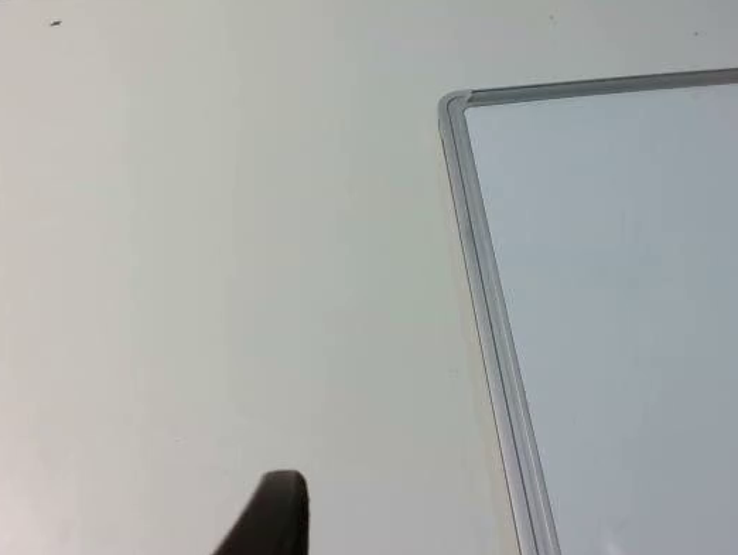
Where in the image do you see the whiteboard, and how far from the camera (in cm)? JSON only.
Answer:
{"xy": [628, 324], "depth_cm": 47.4}

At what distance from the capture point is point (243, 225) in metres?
0.54

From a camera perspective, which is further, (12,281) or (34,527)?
(12,281)

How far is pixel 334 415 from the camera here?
1.467 feet

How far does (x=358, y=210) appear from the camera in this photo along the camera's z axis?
21.52 inches

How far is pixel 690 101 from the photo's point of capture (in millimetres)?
598

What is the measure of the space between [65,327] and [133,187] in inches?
4.66

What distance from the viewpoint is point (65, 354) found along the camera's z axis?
0.48 meters

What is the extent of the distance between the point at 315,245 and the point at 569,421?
18.5cm

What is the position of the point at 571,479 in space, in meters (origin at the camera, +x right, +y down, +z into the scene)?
(0.096, 0.096, 0.415)

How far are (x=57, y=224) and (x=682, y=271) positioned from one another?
0.38 metres

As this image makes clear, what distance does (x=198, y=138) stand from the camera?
0.60 meters

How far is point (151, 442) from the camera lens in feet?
1.44

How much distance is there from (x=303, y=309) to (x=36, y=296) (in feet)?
0.52

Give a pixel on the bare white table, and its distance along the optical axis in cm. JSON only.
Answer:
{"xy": [177, 239], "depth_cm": 53.5}

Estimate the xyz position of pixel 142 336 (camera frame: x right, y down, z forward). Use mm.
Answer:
(-128, 33, 486)

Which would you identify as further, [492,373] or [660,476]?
[492,373]

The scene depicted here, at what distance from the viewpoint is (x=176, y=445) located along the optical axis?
17.29 inches

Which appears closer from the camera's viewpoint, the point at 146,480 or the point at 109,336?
the point at 146,480
